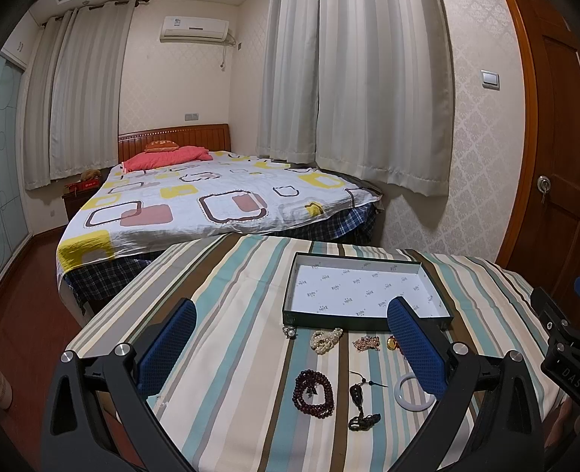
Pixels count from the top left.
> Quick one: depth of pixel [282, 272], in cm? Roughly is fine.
The distance from the camera to pixel [282, 272] is 54 cm.
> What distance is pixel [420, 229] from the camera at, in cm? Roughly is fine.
In this image, the depth of pixel [420, 229] is roughly 106 cm.
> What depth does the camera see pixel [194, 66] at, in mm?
From the lens, pixel [194, 66] is about 2050 mm away.
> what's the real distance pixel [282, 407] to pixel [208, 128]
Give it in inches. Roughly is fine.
The real-world distance between pixel [282, 407] and pixel [208, 128] is approximately 113 in.
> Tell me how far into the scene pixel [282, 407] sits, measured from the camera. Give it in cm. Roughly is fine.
The camera sees pixel [282, 407] at a depth of 24 cm.
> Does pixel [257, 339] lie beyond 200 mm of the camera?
yes
